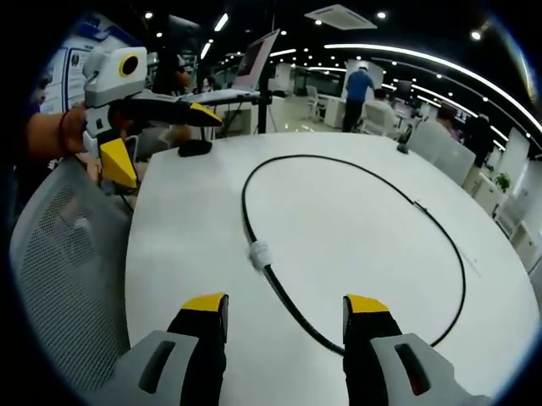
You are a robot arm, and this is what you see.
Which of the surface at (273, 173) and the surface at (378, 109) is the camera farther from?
The surface at (378, 109), by depth.
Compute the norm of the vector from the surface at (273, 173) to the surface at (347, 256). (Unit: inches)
9.2 inches
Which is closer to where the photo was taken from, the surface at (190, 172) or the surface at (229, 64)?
Pretty sure it's the surface at (190, 172).
